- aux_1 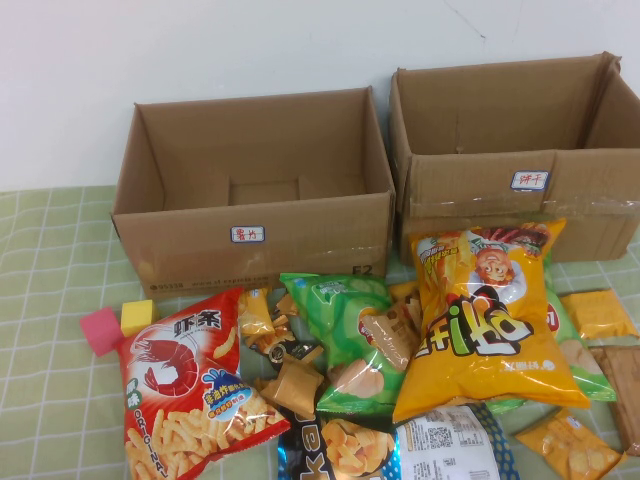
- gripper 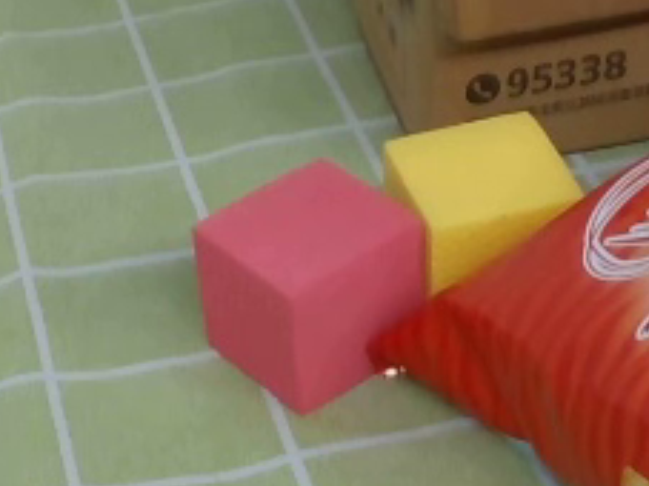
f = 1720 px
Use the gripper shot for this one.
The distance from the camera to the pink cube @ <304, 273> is 375 millimetres.
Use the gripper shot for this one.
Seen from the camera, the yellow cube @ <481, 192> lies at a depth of 388 millimetres.
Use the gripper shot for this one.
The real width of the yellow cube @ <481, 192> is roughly 36 millimetres.
